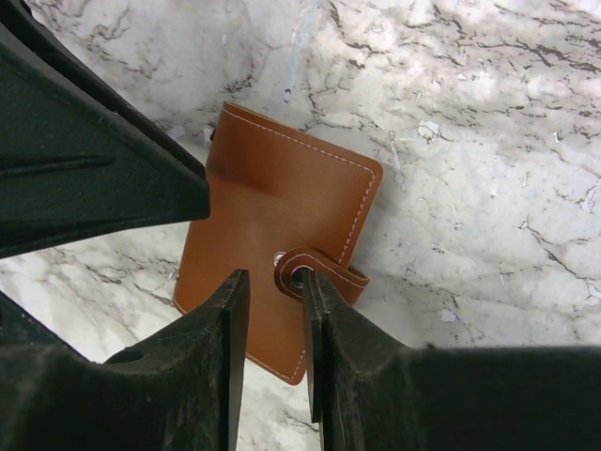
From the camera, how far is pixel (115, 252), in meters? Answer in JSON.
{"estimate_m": 0.237}

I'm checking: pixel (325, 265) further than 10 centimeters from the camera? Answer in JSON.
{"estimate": true}

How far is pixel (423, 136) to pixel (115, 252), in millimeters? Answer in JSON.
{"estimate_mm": 182}

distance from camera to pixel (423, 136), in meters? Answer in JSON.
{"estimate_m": 0.155}

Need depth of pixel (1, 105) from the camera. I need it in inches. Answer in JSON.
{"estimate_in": 4.3}

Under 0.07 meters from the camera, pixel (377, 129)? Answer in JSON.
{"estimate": false}

